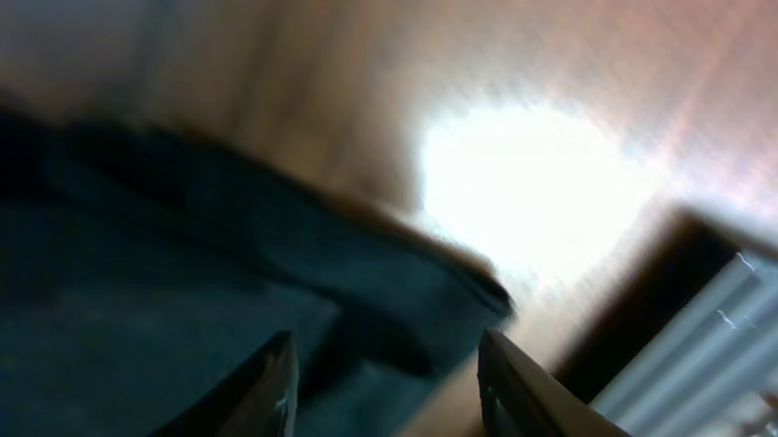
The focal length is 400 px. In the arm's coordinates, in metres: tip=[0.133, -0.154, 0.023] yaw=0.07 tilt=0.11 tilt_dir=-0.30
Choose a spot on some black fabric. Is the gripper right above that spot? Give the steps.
Black fabric: pixel (176, 255)
Spot straight below the gripper: (374, 271)
Error right in the image ≈ -0.061 m
Error up in the image ≈ 0.009 m
Image right, in the arm's axes = (cos(yaw), sin(yaw)) = (cos(0.07), sin(0.07)) = (0.998, 0.070)
Image up, in the arm's axes = (-sin(yaw), cos(yaw)) = (-0.070, 0.998)
Move = error right * image right + error up * image up = -0.061 * (0.998, 0.070) + 0.009 * (-0.070, 0.998) = (-0.062, 0.005) m
Goal = tip + move = (0.133, -0.154) + (-0.062, 0.005) = (0.071, -0.149) m
Length of the move = sqrt((-0.062)^2 + 0.005^2) = 0.062 m
Lined up (within 0.02 m)? 0.062 >= 0.02, so no
